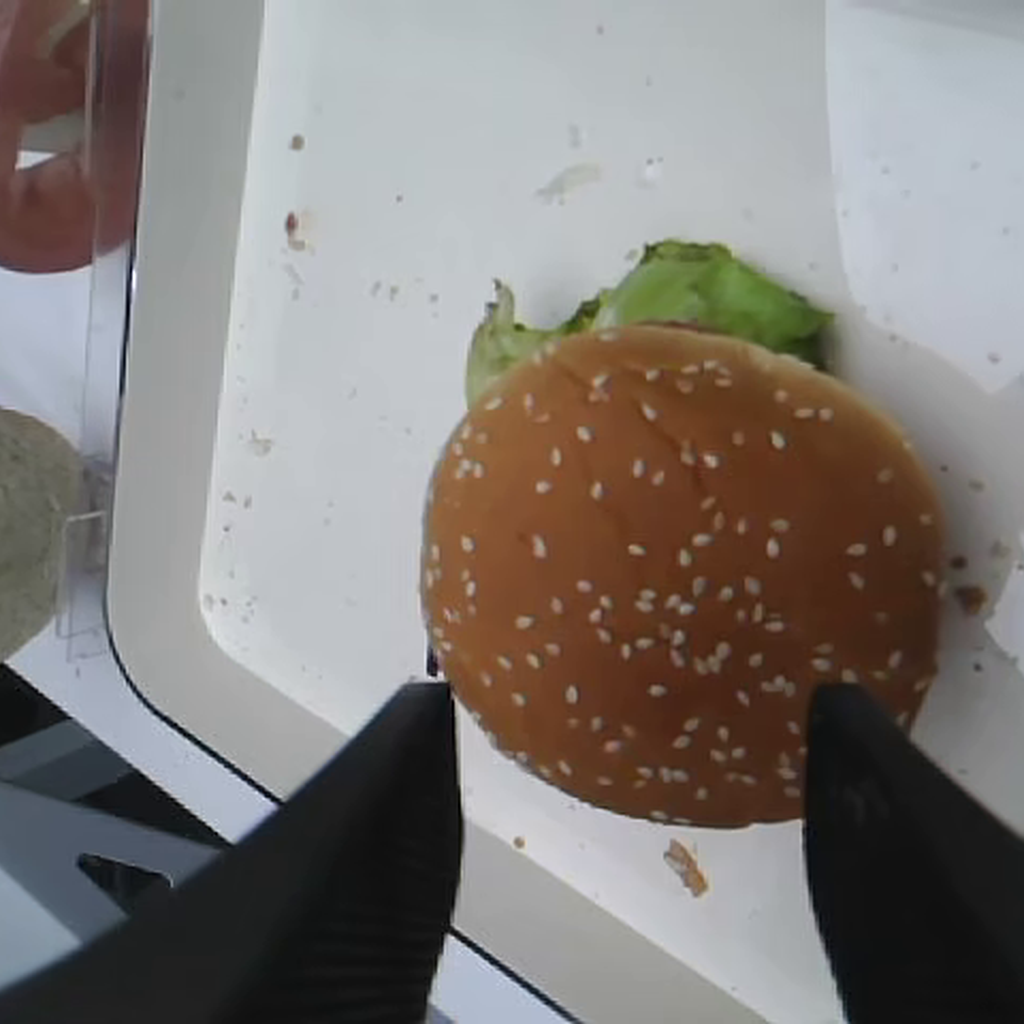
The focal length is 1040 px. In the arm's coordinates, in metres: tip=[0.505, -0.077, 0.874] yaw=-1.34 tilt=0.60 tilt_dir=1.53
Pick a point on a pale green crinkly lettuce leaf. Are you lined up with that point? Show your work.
Pale green crinkly lettuce leaf: at (673, 289)
Where the gripper would land if lowered vertically: (798, 644)
Offset right in the picture ≈ -0.043 m
Offset up in the picture ≈ 0.050 m
Picture right, in the arm's axes = (cos(yaw), sin(yaw)) = (cos(-1.34), sin(-1.34)) = (0.229, -0.973)
Picture up, in the arm's axes = (-sin(yaw), cos(yaw)) = (0.973, 0.229)
Move = offset right * picture right + offset up * picture up = -0.043 * (0.229, -0.973) + 0.050 * (0.973, 0.229) = (0.039, 0.053) m
Goal = tip + move = (0.505, -0.077) + (0.039, 0.053) = (0.544, -0.024) m
Length of the move = sqrt(0.039^2 + 0.053^2) = 0.066 m
Lined up (within 0.02 m)? 0.066 >= 0.02, so no
